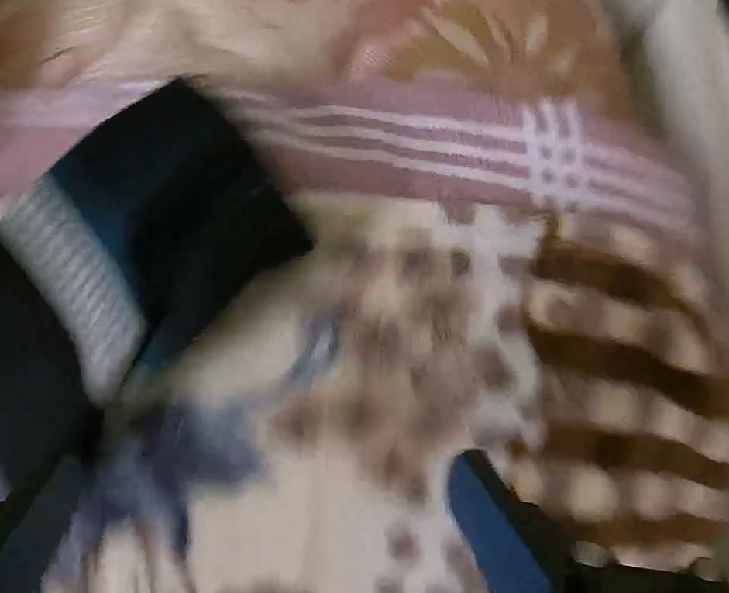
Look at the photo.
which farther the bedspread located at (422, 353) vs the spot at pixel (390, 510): bedspread located at (422, 353)
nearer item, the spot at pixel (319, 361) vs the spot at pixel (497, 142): spot at pixel (319, 361)
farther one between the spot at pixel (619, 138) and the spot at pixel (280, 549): spot at pixel (619, 138)
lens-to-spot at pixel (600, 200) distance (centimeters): 18.7
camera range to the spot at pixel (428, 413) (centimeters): 16.0
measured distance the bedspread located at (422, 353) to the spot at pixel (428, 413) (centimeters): 2.2
